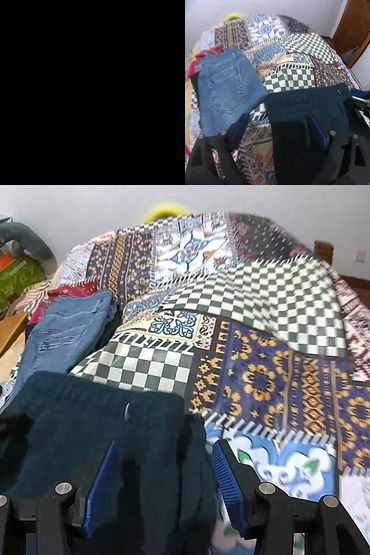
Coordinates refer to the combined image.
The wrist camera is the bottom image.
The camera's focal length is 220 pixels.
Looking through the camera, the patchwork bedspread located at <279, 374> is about 9.7 in away.
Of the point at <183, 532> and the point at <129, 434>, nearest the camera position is the point at <183, 532>.
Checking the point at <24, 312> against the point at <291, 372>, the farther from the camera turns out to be the point at <24, 312>.
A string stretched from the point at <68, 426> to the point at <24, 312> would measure 28.9 in.
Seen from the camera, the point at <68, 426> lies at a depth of 5.8 in.
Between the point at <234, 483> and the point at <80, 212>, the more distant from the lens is the point at <80, 212>.
